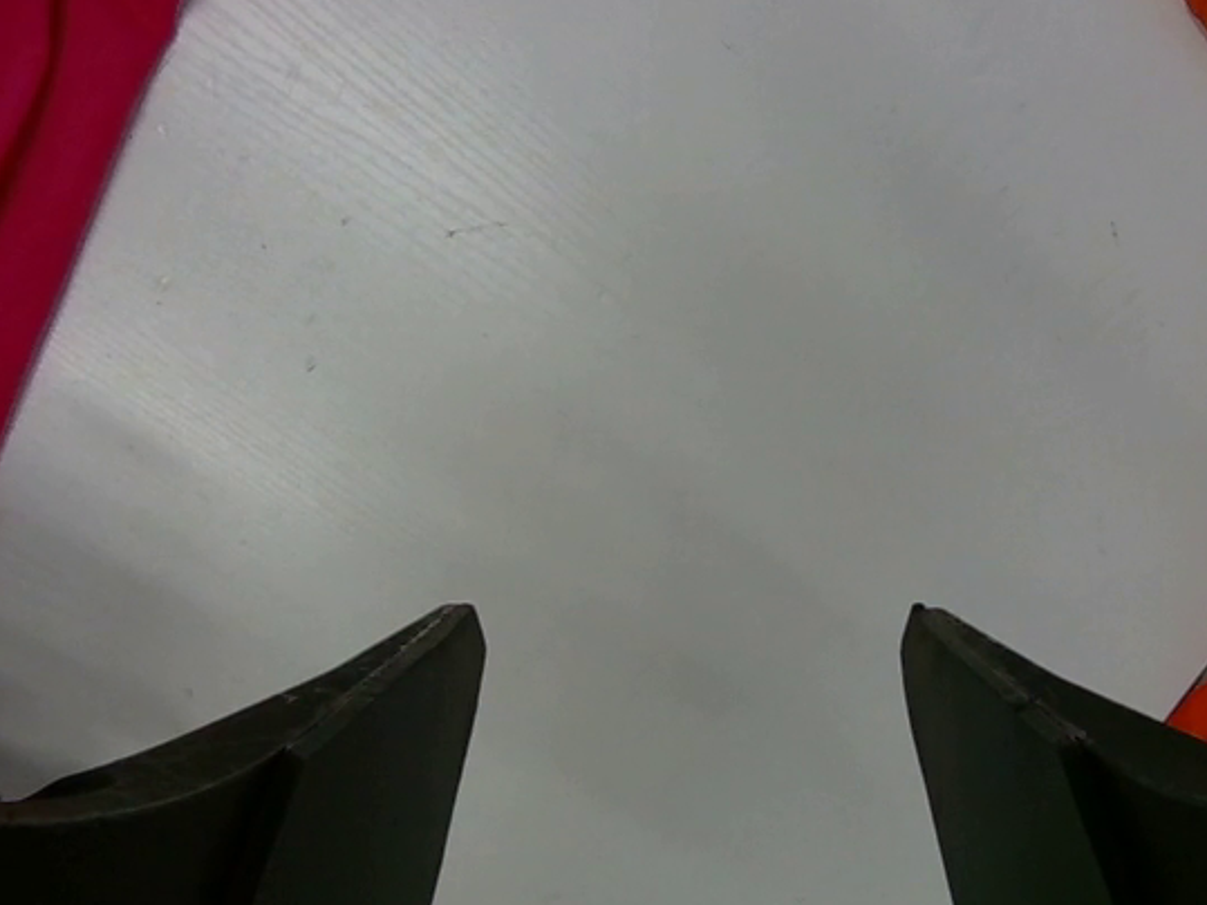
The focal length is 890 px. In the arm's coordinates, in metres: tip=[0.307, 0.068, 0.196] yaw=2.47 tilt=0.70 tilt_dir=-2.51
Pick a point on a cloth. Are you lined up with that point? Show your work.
Cloth: pixel (70, 36)
Going straight down, the gripper lands at: (581, 464)
Gap right in the image ≈ -0.155 m
Gap up in the image ≈ 0.141 m
Image right, in the arm's axes = (cos(yaw), sin(yaw)) = (cos(2.47), sin(2.47)) = (-0.783, 0.622)
Image up, in the arm's axes = (-sin(yaw), cos(yaw)) = (-0.622, -0.783)
Move = gap right * image right + gap up * image up = -0.155 * (-0.783, 0.622) + 0.141 * (-0.622, -0.783) = (0.034, -0.207) m
Goal = tip + move = (0.307, 0.068) + (0.034, -0.207) = (0.341, -0.139) m
Distance to move = sqrt(0.034^2 + (-0.207)^2) = 0.210 m
Lined up (within 0.02 m)? 0.210 >= 0.02, so no
